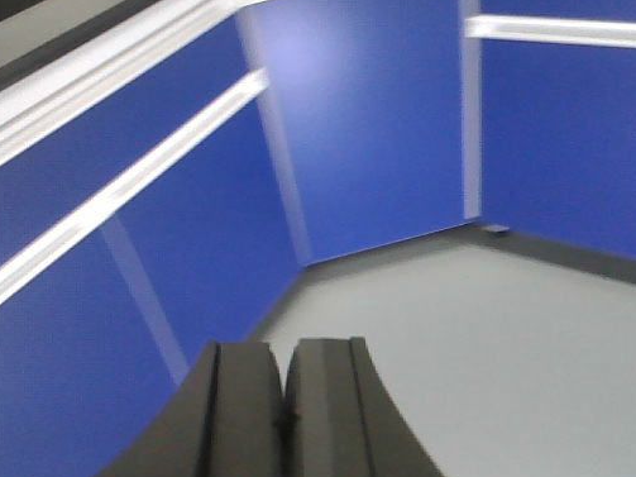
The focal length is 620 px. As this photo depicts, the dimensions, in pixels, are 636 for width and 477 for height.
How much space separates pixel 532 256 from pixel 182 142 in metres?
0.859

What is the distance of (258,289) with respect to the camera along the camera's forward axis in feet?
3.631

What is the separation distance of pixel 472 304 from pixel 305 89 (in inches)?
23.67

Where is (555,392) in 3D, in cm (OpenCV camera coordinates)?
(42.1, 27.4, 114.5)

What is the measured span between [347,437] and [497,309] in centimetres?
127.1

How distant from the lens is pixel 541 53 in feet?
3.587

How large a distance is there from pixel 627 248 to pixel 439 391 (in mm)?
456

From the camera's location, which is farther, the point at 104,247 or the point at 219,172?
the point at 219,172

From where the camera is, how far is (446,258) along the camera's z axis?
1.439 meters

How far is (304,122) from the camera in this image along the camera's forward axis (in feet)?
3.461

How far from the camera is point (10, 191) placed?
0.669 m

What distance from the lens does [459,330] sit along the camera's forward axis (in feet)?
4.206

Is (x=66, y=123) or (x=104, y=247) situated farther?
(x=104, y=247)

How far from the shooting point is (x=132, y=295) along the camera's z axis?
33.78 inches

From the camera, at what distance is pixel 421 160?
122.5 centimetres

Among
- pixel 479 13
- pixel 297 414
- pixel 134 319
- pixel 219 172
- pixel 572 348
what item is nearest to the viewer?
pixel 297 414

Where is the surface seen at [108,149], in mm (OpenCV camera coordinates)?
(-258, -109, 751)

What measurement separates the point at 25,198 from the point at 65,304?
0.496 feet

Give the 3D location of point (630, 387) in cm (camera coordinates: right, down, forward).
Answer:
(54.2, 25.9, 112.7)

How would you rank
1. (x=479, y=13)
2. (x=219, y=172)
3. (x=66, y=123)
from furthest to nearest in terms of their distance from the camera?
1. (x=479, y=13)
2. (x=219, y=172)
3. (x=66, y=123)

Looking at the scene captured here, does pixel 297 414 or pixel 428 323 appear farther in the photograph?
pixel 428 323

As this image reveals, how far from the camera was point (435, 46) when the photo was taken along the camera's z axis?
1.051 metres

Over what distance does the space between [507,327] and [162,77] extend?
2.734 ft
